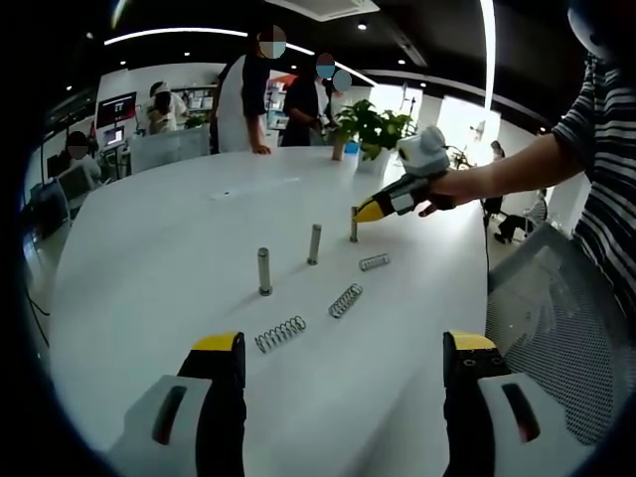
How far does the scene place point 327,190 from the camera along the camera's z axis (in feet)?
1.90

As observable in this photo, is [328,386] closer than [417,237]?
Yes

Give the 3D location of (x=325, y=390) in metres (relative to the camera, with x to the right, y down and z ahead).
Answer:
(-0.010, 0.124, 0.148)

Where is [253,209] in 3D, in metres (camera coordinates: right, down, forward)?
(-0.172, -0.072, 0.404)

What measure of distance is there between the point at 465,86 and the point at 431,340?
192.07 inches

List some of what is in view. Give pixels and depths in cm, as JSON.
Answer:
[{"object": "potted plant", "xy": [369, 128], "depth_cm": 74.2}]

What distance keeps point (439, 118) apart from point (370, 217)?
474.0cm

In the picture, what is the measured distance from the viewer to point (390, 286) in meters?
0.28

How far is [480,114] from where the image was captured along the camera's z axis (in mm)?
2967

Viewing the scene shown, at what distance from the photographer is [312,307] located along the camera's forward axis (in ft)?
0.74

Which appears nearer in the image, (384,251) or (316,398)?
(316,398)

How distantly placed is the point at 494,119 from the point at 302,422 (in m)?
4.98

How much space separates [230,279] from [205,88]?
471.8 centimetres

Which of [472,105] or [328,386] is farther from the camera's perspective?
[472,105]

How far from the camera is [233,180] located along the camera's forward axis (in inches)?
21.64

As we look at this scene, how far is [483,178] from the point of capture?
0.28 meters

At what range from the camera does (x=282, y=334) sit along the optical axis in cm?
18.9

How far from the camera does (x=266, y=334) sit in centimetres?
18.4
